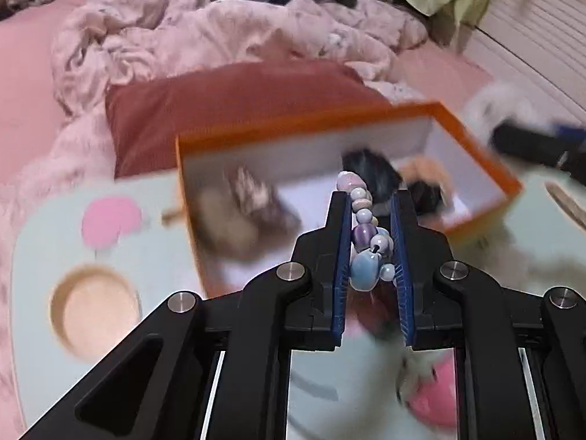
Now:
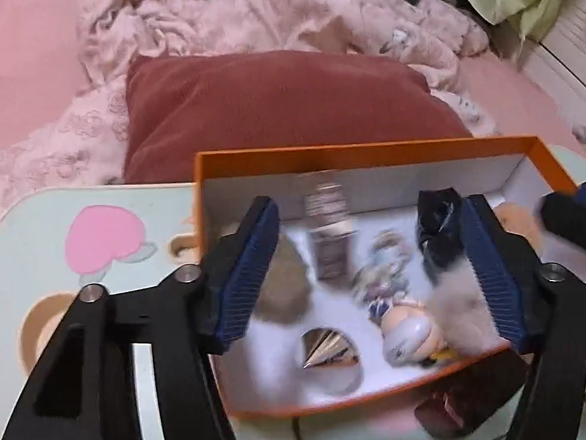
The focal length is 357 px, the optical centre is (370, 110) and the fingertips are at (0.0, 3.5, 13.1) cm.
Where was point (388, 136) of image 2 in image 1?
[318, 114]
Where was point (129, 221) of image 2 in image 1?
[127, 205]
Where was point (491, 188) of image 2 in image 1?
[409, 147]
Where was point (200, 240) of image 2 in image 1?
[186, 209]
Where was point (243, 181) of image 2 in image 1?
[211, 157]
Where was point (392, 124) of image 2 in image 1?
[325, 109]
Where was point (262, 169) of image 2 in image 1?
[227, 147]
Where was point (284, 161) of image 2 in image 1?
[243, 139]
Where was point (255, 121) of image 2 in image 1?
[216, 120]
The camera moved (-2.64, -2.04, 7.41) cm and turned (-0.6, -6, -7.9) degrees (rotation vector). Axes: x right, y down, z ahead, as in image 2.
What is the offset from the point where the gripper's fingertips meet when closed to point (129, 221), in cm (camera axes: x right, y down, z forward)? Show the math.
In image 1: (127, 205)
Lens distortion: too large to triangulate
Depth ≈ 17.7 cm
Right of the camera ≈ -15.0 cm
Down from the camera ≈ 6.9 cm
From the fingertips = (right, down, depth) - fingertips = (-15.0, 6.9, 17.7) - (0.0, 3.5, 13.1) = (-15.0, 3.4, 4.6) cm
Is that point where the fingertips would close? no
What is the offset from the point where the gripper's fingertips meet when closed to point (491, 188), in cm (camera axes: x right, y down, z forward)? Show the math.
In image 1: (409, 147)
Lens distortion: too large to triangulate
Depth ≈ 27.2 cm
Right of the camera ≈ 9.8 cm
Down from the camera ≈ 6.3 cm
From the fingertips = (right, down, depth) - fingertips = (9.8, 6.3, 27.2) - (0.0, 3.5, 13.1) = (9.8, 2.8, 14.1) cm
Is that point where the fingertips would close? no
